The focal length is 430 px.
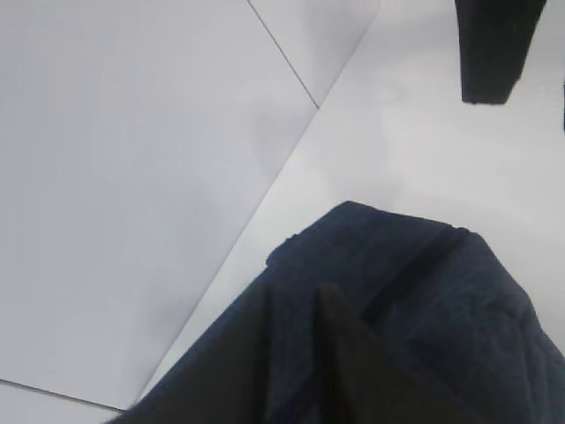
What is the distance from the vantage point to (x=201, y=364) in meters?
0.078

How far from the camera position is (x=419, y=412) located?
0.063m

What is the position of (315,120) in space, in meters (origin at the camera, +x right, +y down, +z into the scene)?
(0.039, -0.092, 0.515)

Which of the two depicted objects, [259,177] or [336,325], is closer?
[336,325]

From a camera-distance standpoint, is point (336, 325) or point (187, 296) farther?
point (187, 296)

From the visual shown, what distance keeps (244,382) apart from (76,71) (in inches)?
13.24

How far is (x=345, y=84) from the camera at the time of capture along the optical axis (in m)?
0.518

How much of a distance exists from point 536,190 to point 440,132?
10.6 cm

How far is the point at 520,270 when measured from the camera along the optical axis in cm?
29.8

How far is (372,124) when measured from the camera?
1.504 feet

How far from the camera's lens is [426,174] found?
1.268 ft

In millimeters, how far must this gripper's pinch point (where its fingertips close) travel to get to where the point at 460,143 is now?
314

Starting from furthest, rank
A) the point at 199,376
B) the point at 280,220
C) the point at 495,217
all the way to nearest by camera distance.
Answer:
the point at 280,220 → the point at 495,217 → the point at 199,376

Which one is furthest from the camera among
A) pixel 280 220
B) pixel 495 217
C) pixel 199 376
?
pixel 280 220

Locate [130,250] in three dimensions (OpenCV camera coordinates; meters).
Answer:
(-0.143, 0.049, 0.409)

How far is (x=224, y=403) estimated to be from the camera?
0.065 meters

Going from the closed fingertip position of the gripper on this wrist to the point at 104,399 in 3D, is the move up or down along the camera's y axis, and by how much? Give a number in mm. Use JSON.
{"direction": "down", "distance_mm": 162}

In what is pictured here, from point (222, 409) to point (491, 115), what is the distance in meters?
0.382

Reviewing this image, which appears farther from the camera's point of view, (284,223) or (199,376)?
(284,223)

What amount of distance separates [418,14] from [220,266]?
371 mm

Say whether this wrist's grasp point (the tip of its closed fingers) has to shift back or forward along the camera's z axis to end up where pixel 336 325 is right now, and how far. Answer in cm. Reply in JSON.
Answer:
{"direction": "back", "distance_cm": 2.9}

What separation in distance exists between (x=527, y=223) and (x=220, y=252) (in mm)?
303

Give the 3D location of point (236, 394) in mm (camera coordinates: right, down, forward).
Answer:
(-7, 31, 69)

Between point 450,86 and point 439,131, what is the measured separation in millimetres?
54

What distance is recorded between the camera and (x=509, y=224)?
1.051ft

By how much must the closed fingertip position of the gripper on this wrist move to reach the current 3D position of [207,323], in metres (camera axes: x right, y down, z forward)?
(-0.077, 0.094, 0.315)

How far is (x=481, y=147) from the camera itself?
368 millimetres
